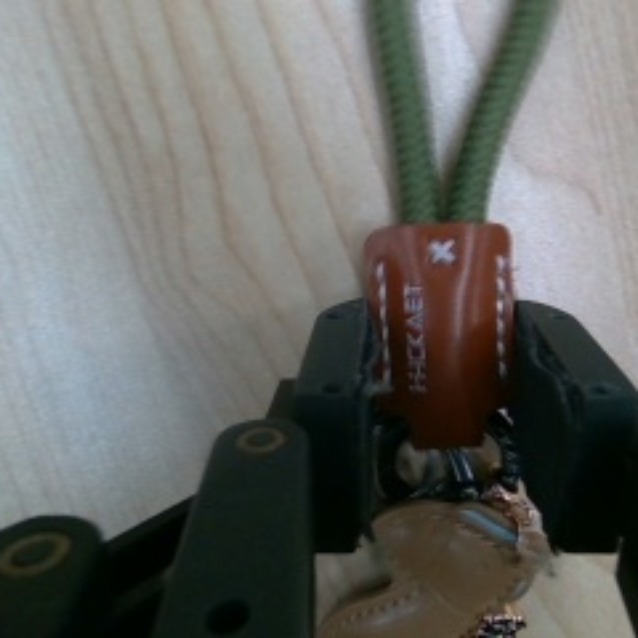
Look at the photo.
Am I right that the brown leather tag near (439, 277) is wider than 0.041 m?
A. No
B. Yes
A.

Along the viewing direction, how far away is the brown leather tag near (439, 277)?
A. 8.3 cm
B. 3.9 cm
A.

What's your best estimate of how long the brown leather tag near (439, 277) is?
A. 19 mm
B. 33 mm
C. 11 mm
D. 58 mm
B.

